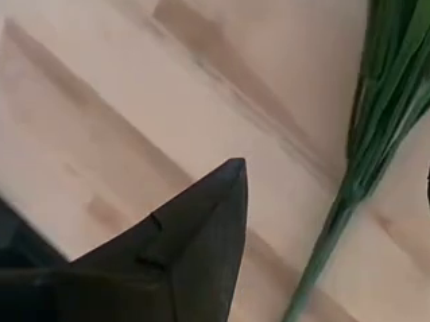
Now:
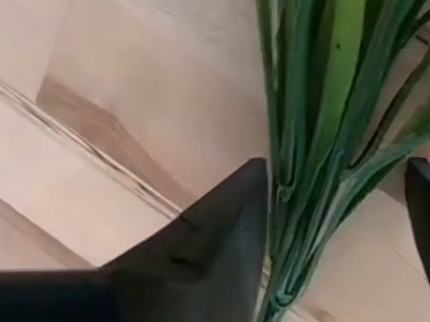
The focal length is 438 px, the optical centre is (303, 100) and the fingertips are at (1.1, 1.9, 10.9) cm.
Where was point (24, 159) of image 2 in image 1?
[136, 68]
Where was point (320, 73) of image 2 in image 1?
out of view
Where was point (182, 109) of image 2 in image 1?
[285, 24]
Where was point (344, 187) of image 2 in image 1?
[422, 88]
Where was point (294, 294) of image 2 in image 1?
[367, 188]
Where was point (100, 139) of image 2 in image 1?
[207, 50]
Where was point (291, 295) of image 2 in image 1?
[364, 189]
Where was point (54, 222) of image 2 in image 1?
[155, 127]
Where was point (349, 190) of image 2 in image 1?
[424, 93]
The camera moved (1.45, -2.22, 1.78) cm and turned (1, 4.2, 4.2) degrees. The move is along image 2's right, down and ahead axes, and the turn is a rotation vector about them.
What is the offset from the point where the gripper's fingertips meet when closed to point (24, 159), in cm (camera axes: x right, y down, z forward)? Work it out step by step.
In image 1: (136, 68)
Lens distortion: small
Corrected for the turn = (136, 68) rotated by (-1, -4.2, -4.2) degrees = (97, 89)
Disparity in x = 97 - 24 = 73 px
Pixels from centre = 97 - 303 = -206 px
Depth = (focal length * move right - pixels from centre * move ahead) / disparity = (438 * 1.45 - (-206) * 1.78) / 73 = (635.1 - (-366.68)) / 73 = 1001.78 / 73 = 13.7 cm
Right of the camera = (x - centre x) * depth / focal length = (24 - 303) * 13.7 / 438 = -8.7 cm
Down from the camera = (y - centre y) * depth / focal length = (159 - 100) * 13.7 / 438 = 1.8 cm
Offset = (right, down, depth) - fingertips = (-8.7, 1.8, 13.7) - (1.1, 1.9, 10.9) = (-9.8, -0.1, 2.8) cm
Between the fingers? no
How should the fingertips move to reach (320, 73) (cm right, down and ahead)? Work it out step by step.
In image 1: out of view, so can't triangulate
Depth ~ 9.1 cm
Right of the camera = (x - centre x) * depth / focal length = (320 - 303) * 9.1 / 438 = 0.4 cm
Down from the camera = (y - centre y) * depth / focal length = (73 - 100) * 9.1 / 438 = -0.6 cm
Offset = (right, down, depth) - fingertips = (0.4, -0.6, 9.1) - (1.1, 1.9, 10.9) = (-0.7, -2.5, -1.8) cm
Between the fingers? no
